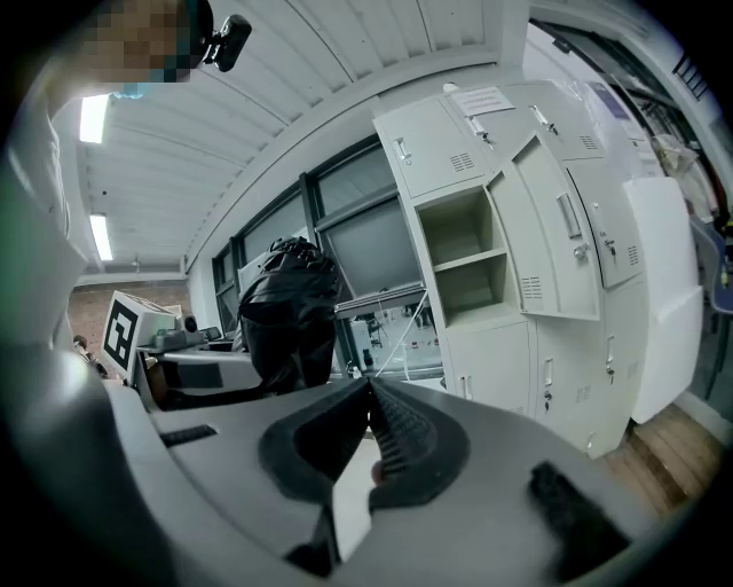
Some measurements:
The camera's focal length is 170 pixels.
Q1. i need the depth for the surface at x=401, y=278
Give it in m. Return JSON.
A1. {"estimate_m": 1.42}

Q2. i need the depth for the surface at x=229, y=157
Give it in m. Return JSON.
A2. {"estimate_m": 1.27}

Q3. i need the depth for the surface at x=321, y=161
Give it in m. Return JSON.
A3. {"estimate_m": 1.56}

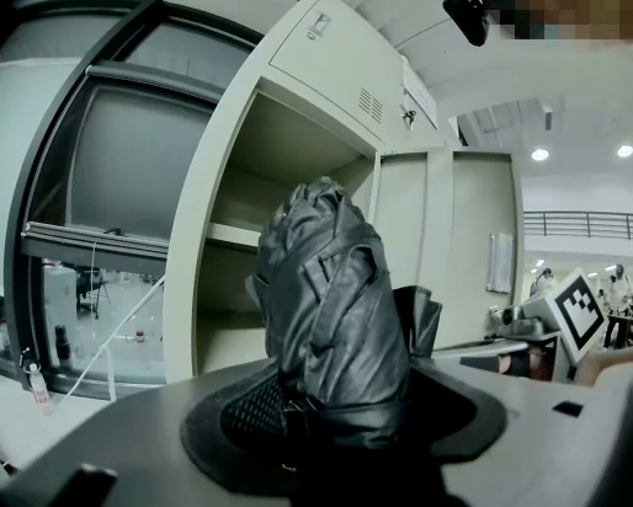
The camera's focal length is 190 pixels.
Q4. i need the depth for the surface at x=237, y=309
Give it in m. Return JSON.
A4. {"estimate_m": 0.58}

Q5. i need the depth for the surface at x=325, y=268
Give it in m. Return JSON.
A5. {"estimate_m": 0.09}

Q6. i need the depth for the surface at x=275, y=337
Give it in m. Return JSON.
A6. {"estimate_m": 0.10}

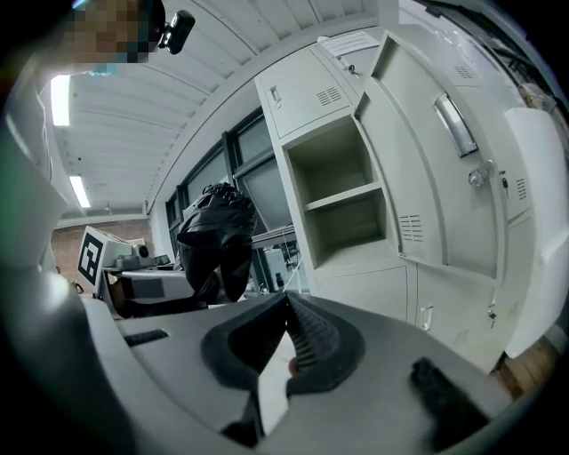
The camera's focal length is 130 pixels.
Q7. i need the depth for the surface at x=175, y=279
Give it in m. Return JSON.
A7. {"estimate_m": 0.11}

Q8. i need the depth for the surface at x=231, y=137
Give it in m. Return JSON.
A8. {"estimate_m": 1.60}

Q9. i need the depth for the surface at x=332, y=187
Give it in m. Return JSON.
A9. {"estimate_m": 0.73}

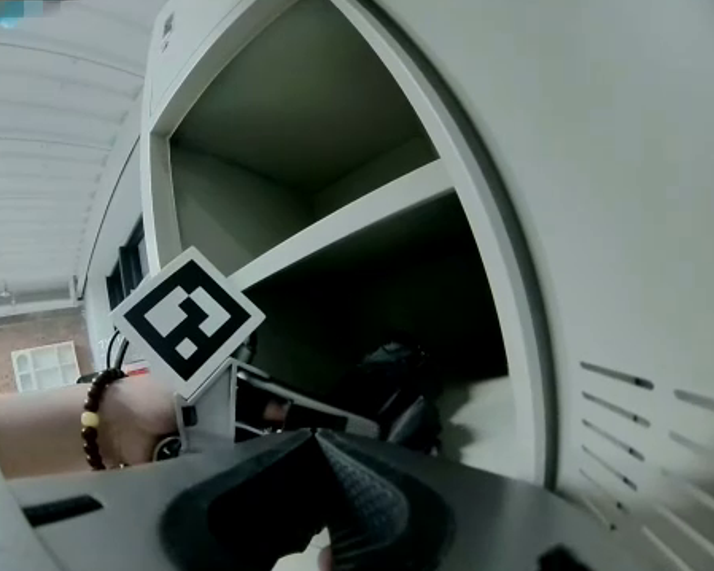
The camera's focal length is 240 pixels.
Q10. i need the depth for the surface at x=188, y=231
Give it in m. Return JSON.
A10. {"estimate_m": 0.25}

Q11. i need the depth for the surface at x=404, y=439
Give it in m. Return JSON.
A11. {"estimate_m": 0.17}

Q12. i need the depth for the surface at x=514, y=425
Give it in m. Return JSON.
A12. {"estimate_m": 0.18}

